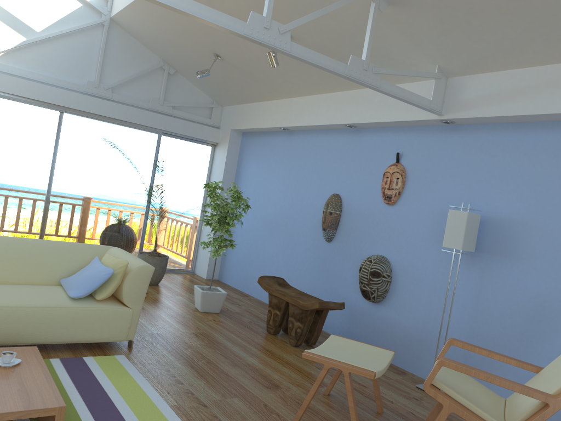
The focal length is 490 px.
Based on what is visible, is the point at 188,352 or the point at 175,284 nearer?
the point at 188,352

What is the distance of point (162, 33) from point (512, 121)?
416 cm

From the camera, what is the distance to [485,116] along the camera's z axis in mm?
3769

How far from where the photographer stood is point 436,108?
4.05 metres

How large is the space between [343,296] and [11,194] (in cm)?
411

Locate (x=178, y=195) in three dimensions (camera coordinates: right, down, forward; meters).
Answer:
(-1.49, -0.22, 7.13)

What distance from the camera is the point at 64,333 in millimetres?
3329

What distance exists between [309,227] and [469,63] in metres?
2.53

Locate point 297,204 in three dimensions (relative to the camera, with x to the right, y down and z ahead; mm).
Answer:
(208, -76, 5863)

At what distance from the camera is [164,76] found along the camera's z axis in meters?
6.73

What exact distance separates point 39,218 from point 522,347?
545cm

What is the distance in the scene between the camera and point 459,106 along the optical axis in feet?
13.0

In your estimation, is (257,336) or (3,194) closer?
(257,336)

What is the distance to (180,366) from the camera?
3487 millimetres

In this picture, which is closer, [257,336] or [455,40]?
[455,40]

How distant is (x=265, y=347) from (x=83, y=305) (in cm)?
162

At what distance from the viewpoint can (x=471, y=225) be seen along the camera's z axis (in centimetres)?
377

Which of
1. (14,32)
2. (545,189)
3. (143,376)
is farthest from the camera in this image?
(14,32)

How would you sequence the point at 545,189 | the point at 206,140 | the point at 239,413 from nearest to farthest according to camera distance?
1. the point at 239,413
2. the point at 545,189
3. the point at 206,140

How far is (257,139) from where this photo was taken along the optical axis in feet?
22.3

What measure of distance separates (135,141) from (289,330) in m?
3.59

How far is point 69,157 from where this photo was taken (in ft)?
20.2

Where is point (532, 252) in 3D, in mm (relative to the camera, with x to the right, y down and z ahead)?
(1842, 306, 3547)
